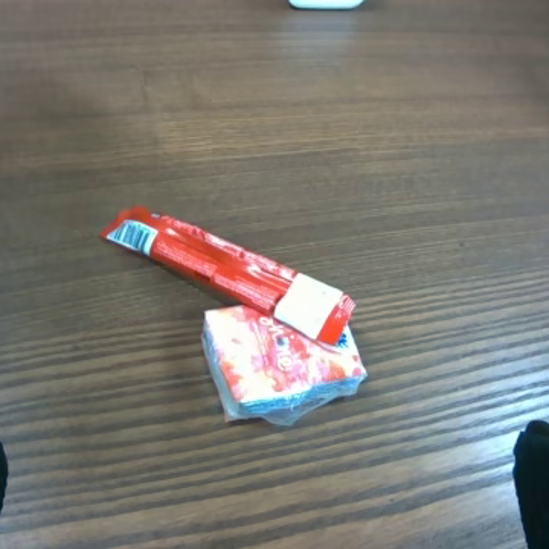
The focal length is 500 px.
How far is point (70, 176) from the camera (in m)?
0.315
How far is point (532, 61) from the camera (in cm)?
49.8
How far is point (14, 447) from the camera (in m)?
0.225
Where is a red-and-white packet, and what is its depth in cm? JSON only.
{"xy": [269, 287], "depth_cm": 25.5}
